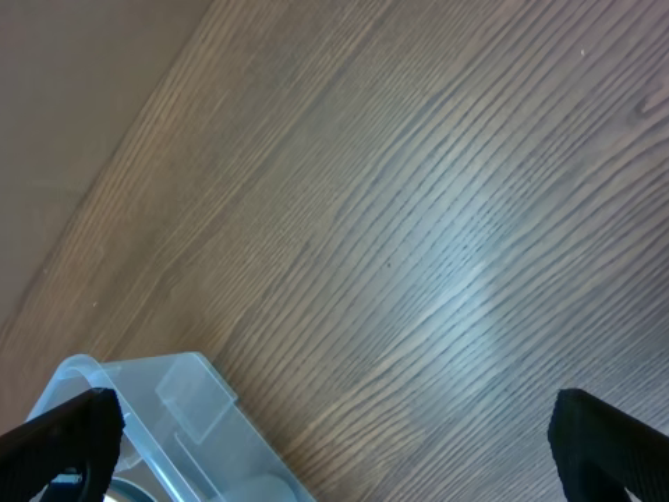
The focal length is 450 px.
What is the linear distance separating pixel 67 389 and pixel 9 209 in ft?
0.81

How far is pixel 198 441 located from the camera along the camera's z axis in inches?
15.02

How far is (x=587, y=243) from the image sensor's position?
0.32 m

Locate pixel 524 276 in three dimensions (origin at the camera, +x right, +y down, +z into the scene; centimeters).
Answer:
(14.3, 1.9, 34.0)

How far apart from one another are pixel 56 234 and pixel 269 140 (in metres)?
0.32

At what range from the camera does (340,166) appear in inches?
15.77

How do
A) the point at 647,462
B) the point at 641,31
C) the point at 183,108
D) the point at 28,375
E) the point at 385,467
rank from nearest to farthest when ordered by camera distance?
the point at 647,462
the point at 641,31
the point at 385,467
the point at 183,108
the point at 28,375

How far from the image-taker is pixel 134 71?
1.514 feet

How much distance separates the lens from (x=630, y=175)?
0.31 metres

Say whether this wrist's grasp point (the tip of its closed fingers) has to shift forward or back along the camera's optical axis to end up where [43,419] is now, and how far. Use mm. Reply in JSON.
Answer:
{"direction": "back", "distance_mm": 18}

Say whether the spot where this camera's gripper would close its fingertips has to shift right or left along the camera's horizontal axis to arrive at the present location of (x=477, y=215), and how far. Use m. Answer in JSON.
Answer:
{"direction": "right", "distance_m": 0.113}

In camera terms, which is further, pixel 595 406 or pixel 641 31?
pixel 641 31

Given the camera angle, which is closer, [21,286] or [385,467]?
[385,467]

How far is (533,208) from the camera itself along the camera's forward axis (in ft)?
1.11

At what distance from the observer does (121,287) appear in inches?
19.95

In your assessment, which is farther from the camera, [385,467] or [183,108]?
[183,108]

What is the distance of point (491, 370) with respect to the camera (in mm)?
349

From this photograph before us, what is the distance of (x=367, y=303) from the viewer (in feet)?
1.28

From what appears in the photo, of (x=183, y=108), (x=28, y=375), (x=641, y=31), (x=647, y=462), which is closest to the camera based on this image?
(x=647, y=462)

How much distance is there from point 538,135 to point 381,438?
27.4cm

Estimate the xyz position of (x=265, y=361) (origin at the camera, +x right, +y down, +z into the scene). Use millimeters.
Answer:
(-66, 105, 430)

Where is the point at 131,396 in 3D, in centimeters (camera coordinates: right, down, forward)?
(-15.5, 11.1, 34.3)

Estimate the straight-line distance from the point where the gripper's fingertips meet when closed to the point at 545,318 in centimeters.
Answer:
28.7

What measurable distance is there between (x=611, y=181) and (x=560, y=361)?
0.13 m

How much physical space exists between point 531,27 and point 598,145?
0.338ft

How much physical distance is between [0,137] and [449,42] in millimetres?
417

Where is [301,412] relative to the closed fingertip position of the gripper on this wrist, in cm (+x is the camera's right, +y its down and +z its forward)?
(-2.9, 11.3, 31.9)
